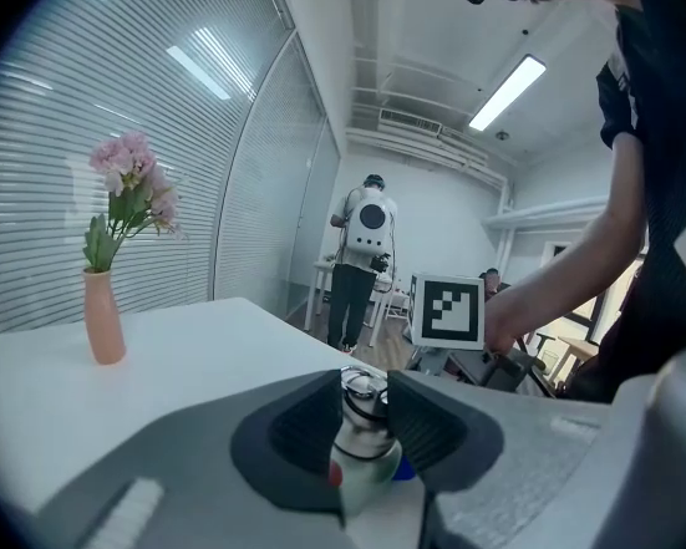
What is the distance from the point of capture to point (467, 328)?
132 mm

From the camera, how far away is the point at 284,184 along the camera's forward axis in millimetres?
1428

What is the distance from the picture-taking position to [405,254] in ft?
9.745

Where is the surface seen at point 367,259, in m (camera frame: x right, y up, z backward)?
(0.176, 0.107, -1.321)

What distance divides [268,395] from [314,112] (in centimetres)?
210.3

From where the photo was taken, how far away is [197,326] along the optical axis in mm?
324

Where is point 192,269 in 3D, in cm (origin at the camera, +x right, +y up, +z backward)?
(-71.3, 2.5, -77.7)

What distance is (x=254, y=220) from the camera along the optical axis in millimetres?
1189

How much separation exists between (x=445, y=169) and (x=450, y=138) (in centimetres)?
58.1

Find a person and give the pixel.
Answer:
(365, 257)

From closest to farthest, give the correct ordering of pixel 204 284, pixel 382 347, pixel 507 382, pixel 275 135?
pixel 507 382
pixel 204 284
pixel 275 135
pixel 382 347

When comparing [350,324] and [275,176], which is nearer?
[275,176]

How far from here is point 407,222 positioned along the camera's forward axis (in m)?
2.899

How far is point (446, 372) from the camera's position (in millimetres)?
139

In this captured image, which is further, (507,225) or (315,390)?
(507,225)

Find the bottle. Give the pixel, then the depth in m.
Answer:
(365, 446), 0.101 m

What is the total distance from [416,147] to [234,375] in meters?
3.293

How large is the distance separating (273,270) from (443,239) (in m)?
2.649

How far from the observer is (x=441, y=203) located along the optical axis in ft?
9.078
